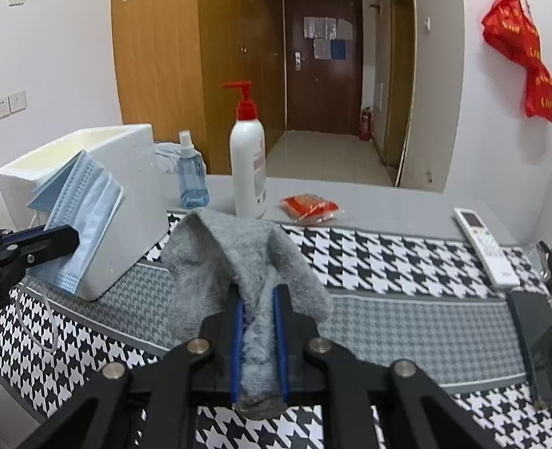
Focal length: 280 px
Question: Determine whether the surface at (x=315, y=45) is located at a distance greater than 6 m from the camera. Reply YES or NO.
Answer: NO.

Question: Along the viewing direction, how far away is the surface at (x=344, y=201)? (in metres)
Answer: 0.463 m.

Question: How far off is the surface at (x=344, y=201) from the surface at (x=315, y=45)? (in metres)
Answer: 3.498 m.

Question: In this picture, how far from the camera is the surface at (x=378, y=202)? (in metres)
Answer: 0.462 m.

Question: How far off is the houndstooth tabletop @ (x=393, y=265) from whoever took this picture? (in metres)
Answer: 0.324 m.

Question: How far into the scene is the surface at (x=454, y=317), counting from the camera? (in metres)
Answer: 0.248 m.

Question: What distance separates the surface at (x=426, y=264) from the camera? (in metres)
Answer: 0.323 m.

